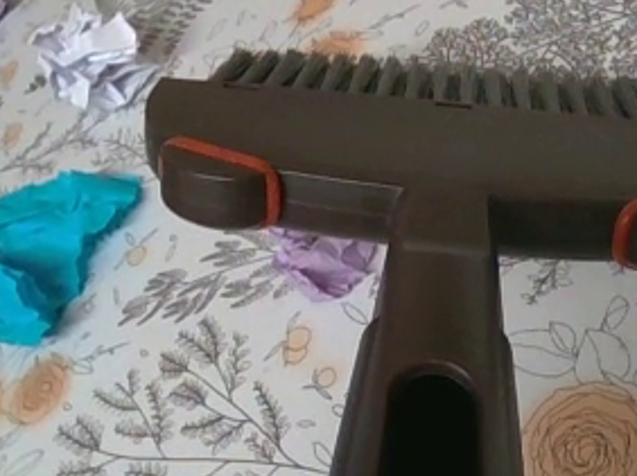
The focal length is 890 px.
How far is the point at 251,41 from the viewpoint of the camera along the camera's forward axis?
1.313 feet

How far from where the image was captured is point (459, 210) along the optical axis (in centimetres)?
16.5

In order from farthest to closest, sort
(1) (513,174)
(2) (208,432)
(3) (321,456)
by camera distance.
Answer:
(2) (208,432) > (3) (321,456) > (1) (513,174)

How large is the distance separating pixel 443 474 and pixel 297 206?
0.305 ft

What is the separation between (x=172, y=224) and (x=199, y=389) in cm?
8.2

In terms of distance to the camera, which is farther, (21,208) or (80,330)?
(21,208)

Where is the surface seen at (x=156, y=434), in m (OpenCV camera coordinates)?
(-0.055, 0.068, 0.307)

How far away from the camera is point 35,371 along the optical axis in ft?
1.180

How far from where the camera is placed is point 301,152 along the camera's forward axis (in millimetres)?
188

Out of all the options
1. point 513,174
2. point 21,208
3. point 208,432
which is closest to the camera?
point 513,174

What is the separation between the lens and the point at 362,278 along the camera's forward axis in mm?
294

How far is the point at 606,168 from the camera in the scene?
0.186m

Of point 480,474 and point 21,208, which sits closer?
point 480,474

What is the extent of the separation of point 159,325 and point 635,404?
181 mm

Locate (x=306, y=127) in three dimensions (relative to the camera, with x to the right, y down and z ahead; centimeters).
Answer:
(-0.2, -2.4, 19.6)

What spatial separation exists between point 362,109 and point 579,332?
0.302 ft

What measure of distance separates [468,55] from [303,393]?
13.7 cm

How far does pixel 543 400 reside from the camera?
9.31 inches

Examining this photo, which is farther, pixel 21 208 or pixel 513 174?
pixel 21 208

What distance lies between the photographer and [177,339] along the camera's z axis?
326 millimetres

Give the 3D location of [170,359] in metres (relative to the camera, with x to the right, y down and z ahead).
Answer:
(-0.053, 0.044, 0.322)

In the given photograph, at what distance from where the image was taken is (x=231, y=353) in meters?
0.308

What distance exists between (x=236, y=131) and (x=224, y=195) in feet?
0.057
